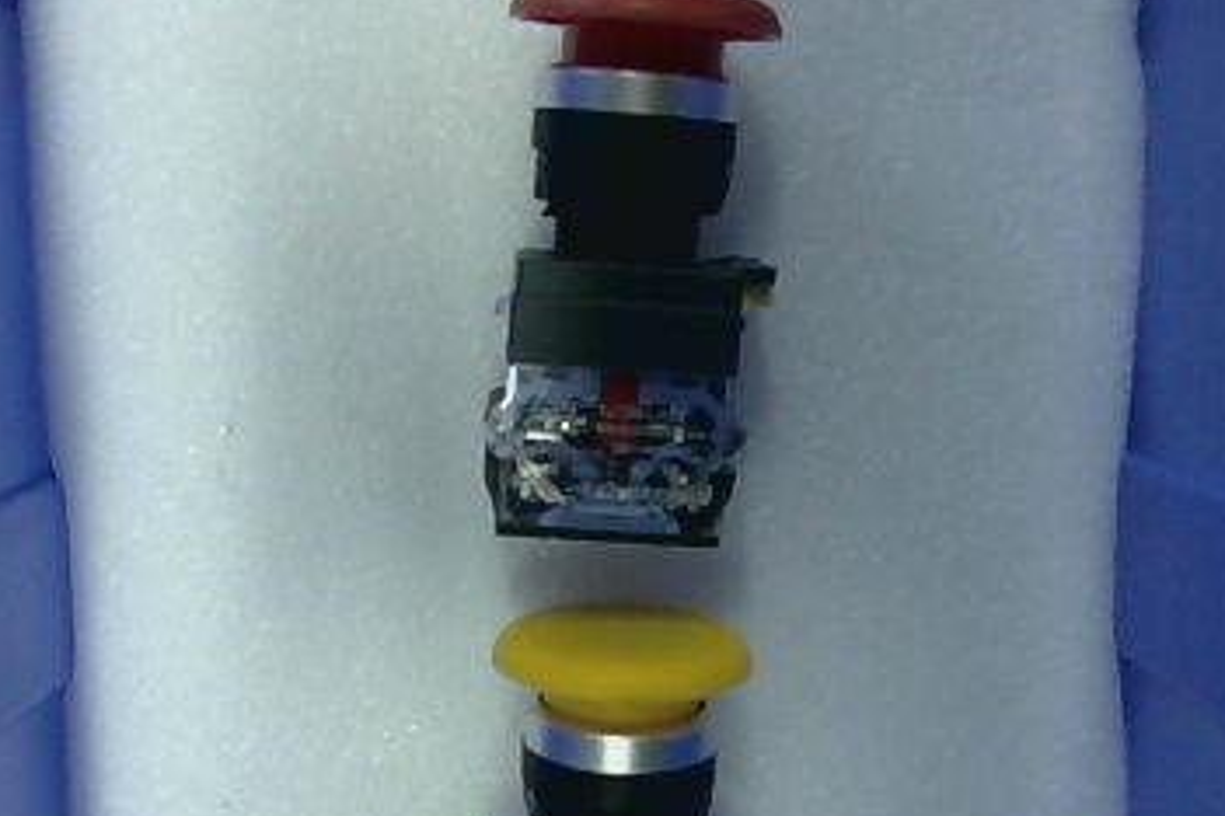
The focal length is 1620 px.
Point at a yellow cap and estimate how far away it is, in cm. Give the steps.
Position in the image: (605, 667)
Edge pixels: (497, 667), (748, 667)
Size in the image = 748 - 497 = 251 px
Actual size ≈ 3.7 cm
Depth = focal length * actual size / size in the image = 1620 * 3.7 / 251 = 23.9 cm
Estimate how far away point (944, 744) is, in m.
0.262
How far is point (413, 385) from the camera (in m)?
0.254
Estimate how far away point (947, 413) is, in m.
0.256
